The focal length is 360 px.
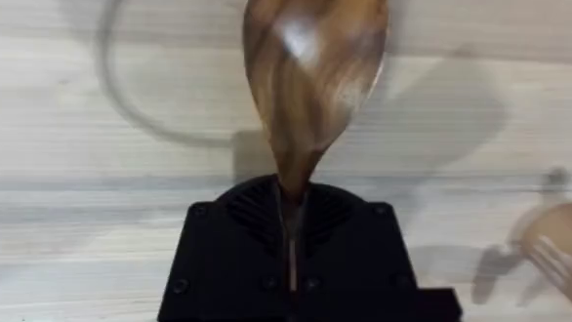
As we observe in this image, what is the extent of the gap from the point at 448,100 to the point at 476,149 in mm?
45

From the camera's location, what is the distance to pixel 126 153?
8.15 inches

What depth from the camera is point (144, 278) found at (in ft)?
0.834

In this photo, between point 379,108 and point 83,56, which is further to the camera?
point 379,108

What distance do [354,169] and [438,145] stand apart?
0.185 ft

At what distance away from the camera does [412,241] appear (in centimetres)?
27.0

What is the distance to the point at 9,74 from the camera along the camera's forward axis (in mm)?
179

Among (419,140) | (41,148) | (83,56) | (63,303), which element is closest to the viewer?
(83,56)

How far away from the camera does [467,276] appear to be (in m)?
0.297

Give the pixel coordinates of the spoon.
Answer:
(311,63)

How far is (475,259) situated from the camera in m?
0.288

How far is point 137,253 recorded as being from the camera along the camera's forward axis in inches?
9.55

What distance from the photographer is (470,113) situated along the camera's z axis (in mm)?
223

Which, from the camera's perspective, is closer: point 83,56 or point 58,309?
point 83,56

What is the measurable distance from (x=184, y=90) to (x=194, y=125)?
0.83 inches

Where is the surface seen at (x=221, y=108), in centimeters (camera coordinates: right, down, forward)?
(-3.6, -2.9, 20.1)

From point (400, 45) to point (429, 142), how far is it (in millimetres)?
68

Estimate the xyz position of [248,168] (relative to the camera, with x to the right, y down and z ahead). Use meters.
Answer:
(-0.023, 0.005, 0.222)
